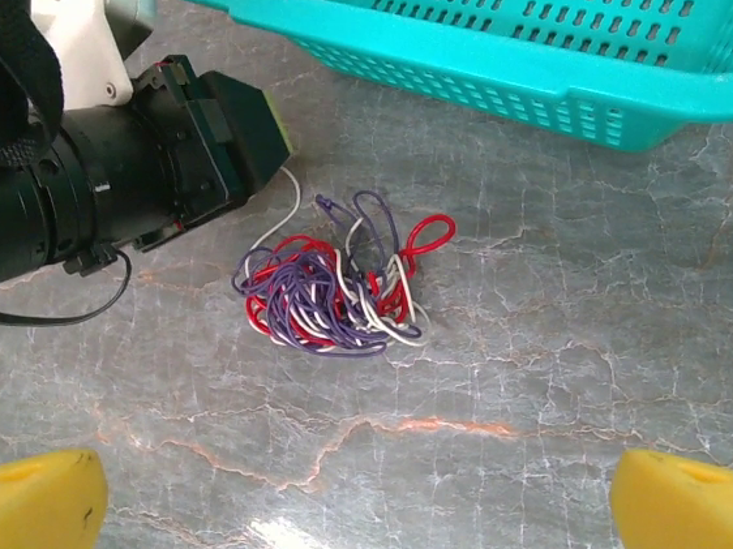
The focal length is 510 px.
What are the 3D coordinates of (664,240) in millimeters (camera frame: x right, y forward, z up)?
(133, 229, 15)

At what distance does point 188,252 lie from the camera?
0.316m

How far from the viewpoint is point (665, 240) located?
0.229 metres

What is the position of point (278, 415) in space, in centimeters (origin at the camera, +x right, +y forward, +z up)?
(-4.7, 27.0, -7.5)

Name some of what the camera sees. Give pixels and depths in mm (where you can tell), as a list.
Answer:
- cables [338, 286]
- grey marbled table [521, 377]: 235 mm

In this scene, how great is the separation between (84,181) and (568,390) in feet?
0.703

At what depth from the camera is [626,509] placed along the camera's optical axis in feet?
0.295

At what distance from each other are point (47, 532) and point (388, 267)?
19.5 centimetres

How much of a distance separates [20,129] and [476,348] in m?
0.198

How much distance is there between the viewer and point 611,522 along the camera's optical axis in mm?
210

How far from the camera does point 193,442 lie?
0.926 feet

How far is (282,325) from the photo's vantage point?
25.1cm

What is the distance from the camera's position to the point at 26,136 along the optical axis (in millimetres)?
146

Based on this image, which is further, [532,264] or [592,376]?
[532,264]

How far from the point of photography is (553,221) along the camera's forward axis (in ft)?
0.811

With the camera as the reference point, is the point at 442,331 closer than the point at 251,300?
Yes

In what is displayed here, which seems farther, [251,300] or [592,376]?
[251,300]

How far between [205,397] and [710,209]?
26.9 cm
